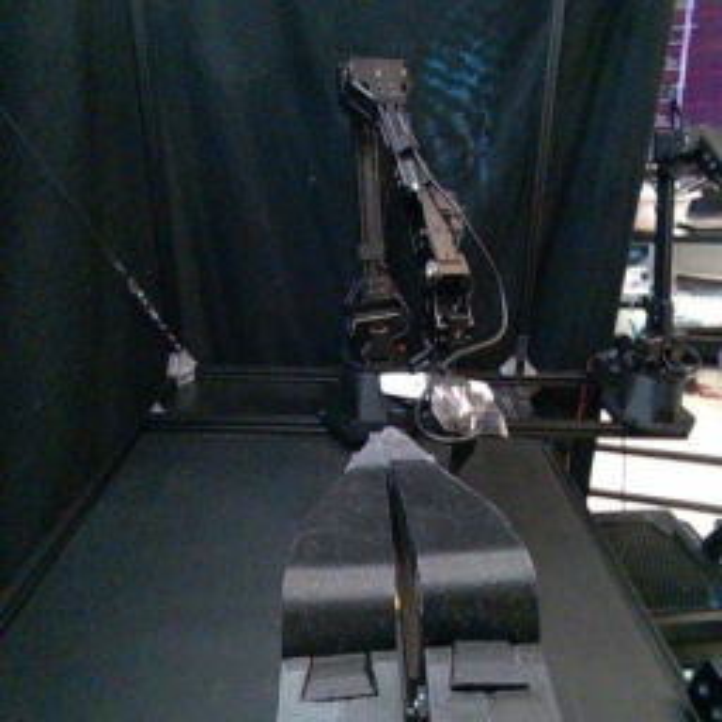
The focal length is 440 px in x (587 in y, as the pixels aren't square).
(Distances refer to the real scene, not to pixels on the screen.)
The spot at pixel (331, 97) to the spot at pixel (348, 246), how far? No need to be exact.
10 in
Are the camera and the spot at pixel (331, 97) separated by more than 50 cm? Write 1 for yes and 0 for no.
1
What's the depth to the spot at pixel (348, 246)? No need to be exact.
42 in
